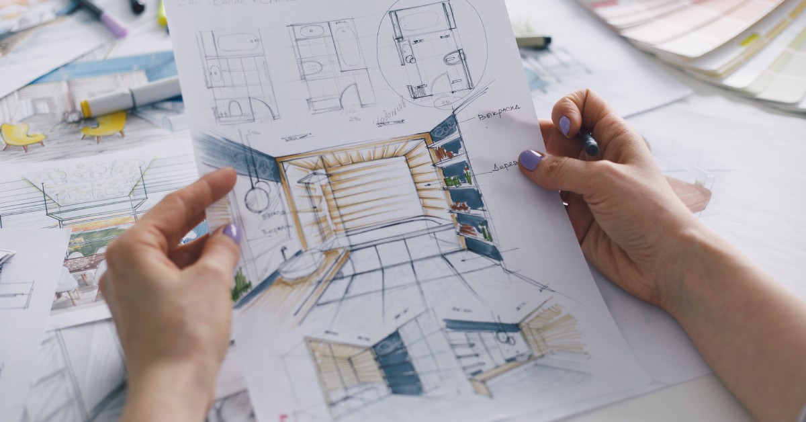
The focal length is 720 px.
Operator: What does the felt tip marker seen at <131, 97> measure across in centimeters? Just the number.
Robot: 1.4
